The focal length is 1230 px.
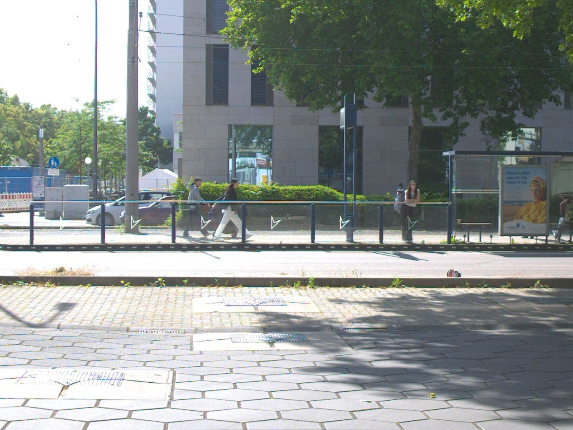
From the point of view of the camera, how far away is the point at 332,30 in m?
54.0

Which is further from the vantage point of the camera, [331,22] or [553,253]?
[331,22]

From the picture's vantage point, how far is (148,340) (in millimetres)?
12643

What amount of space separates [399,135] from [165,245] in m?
38.7

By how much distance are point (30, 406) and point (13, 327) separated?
5.02 metres

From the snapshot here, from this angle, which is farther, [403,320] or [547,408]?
[403,320]

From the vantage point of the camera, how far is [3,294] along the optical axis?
16333 mm

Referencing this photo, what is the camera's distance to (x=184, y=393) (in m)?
9.31

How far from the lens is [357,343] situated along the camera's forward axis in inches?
498

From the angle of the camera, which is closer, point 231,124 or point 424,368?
point 424,368

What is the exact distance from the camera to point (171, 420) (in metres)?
8.19

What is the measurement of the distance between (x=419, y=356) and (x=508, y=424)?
127 inches

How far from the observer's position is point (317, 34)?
181 feet

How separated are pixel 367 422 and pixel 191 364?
3.07m

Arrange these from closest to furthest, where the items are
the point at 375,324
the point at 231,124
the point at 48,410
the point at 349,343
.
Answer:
the point at 48,410 → the point at 349,343 → the point at 375,324 → the point at 231,124

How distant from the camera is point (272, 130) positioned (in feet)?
224

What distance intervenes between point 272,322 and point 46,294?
141 inches

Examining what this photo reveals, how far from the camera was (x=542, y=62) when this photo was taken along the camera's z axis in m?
55.1

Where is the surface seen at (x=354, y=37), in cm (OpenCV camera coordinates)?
(291, -758, 5268)

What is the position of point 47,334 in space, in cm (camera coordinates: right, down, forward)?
(-249, 124, 1279)

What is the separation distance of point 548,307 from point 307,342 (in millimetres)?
4296

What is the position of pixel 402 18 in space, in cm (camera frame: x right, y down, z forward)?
(496, -837, 5257)

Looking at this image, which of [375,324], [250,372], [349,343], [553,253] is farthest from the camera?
[553,253]
